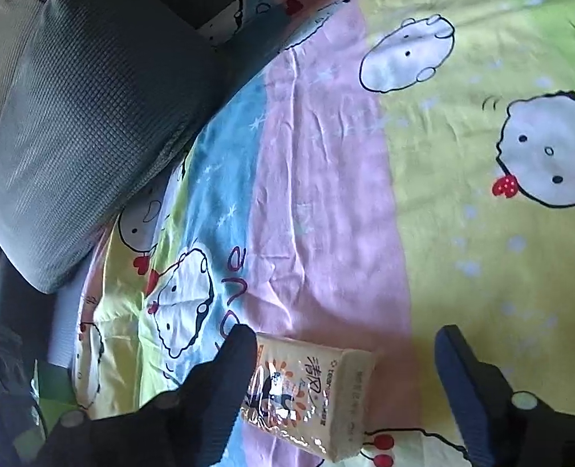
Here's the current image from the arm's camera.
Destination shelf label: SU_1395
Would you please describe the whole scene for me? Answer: A pastel fabric with stripes and cartoon characters covers most of the view, with a grey textured item at the upper left. A small peach-coloured pack with dark markings rests on the fabric near the bottom. Two dark gripper fingers are positioned on either side of it.
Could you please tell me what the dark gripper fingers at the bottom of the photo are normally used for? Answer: They are normally used for grasping and holding objects.
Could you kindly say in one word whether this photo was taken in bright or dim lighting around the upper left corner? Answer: Dim
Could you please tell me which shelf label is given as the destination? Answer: The destination shelf label is SU_1395.
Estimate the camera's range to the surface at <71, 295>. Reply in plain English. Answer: It's 63.4 cm away.
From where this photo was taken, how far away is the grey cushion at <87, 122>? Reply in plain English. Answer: 35.7 cm, roughly.
